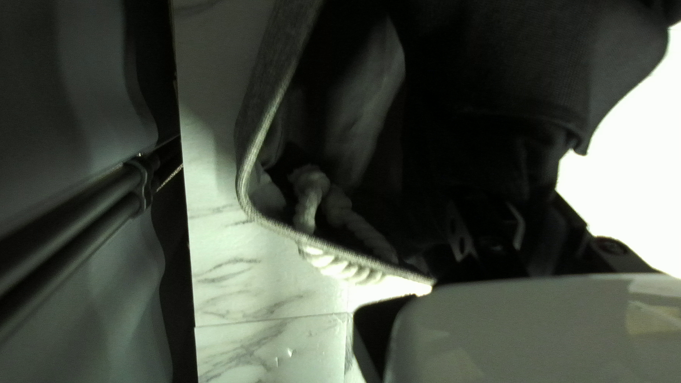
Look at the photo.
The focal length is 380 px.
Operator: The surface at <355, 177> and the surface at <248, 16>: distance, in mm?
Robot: 165mm
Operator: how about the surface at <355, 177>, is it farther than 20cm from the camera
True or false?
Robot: true
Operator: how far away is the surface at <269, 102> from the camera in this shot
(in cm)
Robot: 23.4cm
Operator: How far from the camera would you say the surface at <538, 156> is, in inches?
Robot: 5.4in
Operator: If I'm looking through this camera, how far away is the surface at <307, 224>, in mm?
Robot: 281mm
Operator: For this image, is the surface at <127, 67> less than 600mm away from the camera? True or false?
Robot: true
